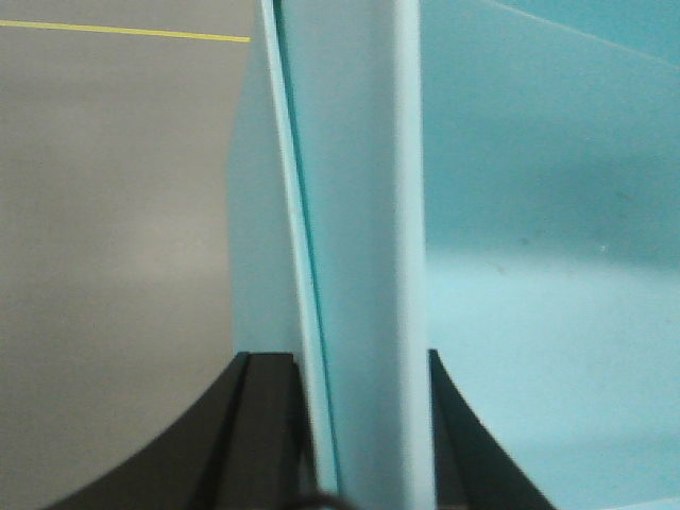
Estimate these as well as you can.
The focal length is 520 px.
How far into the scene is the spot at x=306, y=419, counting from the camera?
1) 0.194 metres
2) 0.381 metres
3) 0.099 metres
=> 3)
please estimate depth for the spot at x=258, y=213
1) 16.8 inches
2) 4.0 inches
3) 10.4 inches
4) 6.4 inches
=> 4)
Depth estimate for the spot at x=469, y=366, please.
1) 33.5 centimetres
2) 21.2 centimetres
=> 2)
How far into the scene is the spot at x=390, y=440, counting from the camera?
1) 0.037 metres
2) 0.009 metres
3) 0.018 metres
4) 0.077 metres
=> 4)
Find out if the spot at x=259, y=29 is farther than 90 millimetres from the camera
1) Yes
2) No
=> 1)
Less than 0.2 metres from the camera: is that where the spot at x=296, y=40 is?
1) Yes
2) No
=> 1)
